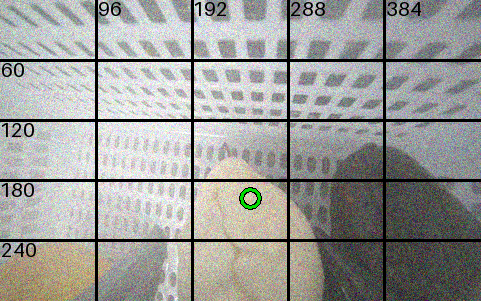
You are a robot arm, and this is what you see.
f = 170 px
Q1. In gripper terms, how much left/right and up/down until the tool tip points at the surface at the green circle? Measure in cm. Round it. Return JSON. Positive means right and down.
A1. {"right_cm": 1, "down_cm": -3}

